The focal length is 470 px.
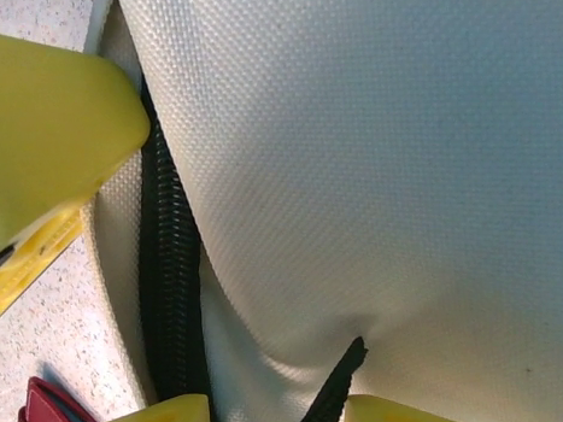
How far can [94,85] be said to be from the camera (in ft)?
0.274

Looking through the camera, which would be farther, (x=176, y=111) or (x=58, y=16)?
(x=58, y=16)

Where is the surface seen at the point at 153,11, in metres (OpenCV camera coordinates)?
(-0.023, -0.035, 0.085)

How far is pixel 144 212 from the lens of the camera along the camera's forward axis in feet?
0.311

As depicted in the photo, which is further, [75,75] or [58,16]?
[58,16]

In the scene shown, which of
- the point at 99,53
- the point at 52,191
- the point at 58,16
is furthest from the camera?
the point at 58,16

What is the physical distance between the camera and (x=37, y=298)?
32.9 centimetres

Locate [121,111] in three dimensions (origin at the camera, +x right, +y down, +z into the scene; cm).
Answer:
(-2.9, -1.8, 8.7)

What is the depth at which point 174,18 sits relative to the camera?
0.085m

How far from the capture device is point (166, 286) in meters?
0.097

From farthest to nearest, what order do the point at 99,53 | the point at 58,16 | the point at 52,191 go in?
the point at 58,16 → the point at 99,53 → the point at 52,191

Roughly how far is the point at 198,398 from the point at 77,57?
0.211ft

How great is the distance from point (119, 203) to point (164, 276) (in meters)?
0.017

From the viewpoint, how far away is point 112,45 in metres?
0.092

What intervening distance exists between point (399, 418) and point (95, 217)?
2.75 inches

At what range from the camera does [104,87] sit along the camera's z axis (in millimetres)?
85

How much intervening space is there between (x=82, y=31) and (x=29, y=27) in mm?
49

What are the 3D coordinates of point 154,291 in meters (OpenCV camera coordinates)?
(-0.027, 0.017, 0.098)

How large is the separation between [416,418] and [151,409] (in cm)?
4.5

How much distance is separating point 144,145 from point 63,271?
24.6 centimetres

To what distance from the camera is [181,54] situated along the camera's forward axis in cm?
8.5

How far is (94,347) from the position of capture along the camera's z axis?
0.300 meters

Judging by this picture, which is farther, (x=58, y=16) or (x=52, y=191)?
(x=58, y=16)
